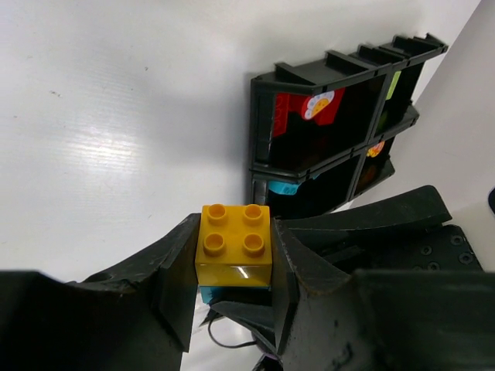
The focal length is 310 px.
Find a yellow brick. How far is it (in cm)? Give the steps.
Position in the image: (234, 241)
Edge pixels: (233, 205), (233, 285)
Size in pixels = 285 − 205 = 80 px
Physical size ≈ 3.5 cm
Depth = focal length × physical size ÷ size in pixels = 310 × 3.5 ÷ 80 = 13.6 cm
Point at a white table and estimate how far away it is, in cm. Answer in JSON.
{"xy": [116, 116], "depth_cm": 28.1}
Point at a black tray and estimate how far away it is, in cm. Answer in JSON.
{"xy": [261, 124], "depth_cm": 35.5}
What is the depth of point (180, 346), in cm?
10.0
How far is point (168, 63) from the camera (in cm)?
28.4
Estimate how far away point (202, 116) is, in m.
0.34
